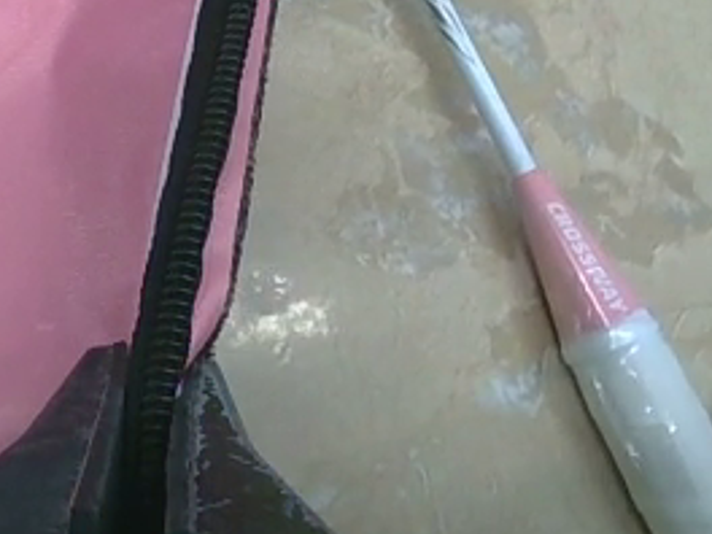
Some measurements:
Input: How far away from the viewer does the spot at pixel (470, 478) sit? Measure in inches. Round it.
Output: 10
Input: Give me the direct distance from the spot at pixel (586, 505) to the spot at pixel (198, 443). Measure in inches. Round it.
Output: 8
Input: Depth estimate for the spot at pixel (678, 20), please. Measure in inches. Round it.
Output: 14
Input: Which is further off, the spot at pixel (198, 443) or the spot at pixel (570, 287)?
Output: spot at pixel (570, 287)
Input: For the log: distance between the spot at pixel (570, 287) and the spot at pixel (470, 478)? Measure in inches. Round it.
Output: 2
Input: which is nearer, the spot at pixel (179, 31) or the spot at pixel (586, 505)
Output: spot at pixel (179, 31)
